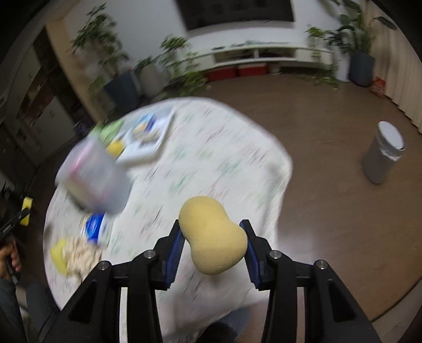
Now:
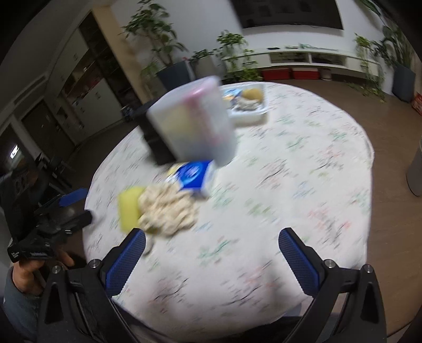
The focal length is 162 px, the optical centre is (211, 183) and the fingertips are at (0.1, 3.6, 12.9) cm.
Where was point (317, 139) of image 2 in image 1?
[204, 174]
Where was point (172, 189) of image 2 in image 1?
[81, 242]
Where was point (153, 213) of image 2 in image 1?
[73, 261]
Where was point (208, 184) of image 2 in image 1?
[104, 235]
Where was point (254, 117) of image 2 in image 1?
[147, 156]
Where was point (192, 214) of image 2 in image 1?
[95, 261]
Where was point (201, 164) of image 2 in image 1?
[97, 218]
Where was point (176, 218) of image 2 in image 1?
[86, 266]
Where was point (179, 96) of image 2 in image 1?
[67, 170]
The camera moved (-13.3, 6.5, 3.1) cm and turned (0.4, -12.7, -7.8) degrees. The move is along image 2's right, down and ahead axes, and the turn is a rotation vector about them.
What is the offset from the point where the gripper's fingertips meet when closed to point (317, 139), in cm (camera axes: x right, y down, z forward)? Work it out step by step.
Match in image 1: (204, 174)
Lens distortion: too large to triangulate
Estimated depth: about 22.2 cm
Right of the camera: about 17.8 cm
Down from the camera: about -7.3 cm
From the fingertips = (right, down, depth) - fingertips = (17.8, -7.3, 22.2) - (0.1, 3.6, 12.9) = (17.7, -10.9, 9.3) cm
Is that point where the fingertips would close? no
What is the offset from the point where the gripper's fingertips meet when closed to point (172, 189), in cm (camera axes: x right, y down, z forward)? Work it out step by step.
Match in image 1: (81, 242)
Lens distortion: too large to triangulate
Estimated depth: about 20.0 cm
Right of the camera: about -5.0 cm
Down from the camera: about 0.8 cm
From the fingertips = (right, down, depth) - fingertips = (-5.0, 0.8, 20.0) - (0.1, 3.6, 12.9) = (-5.1, -2.8, 7.1) cm
Is that point where the fingertips would close? no
